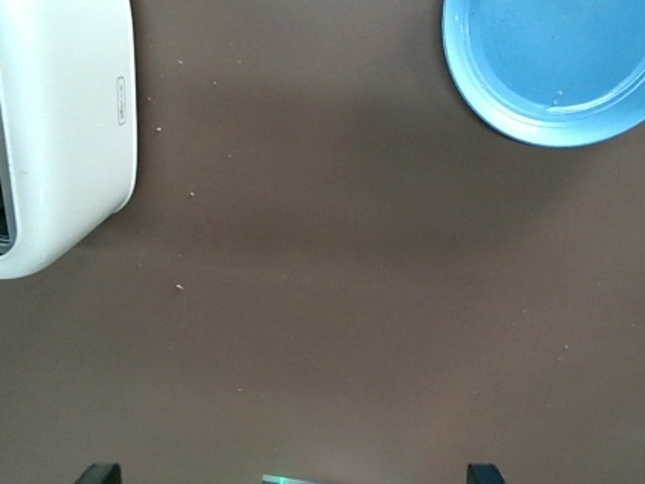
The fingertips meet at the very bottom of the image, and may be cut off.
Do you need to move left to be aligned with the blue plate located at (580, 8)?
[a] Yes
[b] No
[b] No
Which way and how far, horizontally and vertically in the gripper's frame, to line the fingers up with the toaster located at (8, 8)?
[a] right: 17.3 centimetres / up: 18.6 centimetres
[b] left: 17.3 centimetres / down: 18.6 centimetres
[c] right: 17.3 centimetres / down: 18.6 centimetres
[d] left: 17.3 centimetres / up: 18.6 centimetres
[d] left: 17.3 centimetres / up: 18.6 centimetres
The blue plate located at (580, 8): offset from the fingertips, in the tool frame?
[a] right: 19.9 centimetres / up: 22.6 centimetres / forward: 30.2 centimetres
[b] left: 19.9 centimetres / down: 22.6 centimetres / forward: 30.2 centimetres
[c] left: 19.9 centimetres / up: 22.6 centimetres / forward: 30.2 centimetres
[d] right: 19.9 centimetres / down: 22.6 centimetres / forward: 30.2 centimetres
[a] right: 19.9 centimetres / up: 22.6 centimetres / forward: 30.2 centimetres
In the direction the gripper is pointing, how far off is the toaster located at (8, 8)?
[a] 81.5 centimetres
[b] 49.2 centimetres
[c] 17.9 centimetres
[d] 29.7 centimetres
[c] 17.9 centimetres
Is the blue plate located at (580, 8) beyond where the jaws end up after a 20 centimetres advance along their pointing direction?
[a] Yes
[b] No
[a] Yes
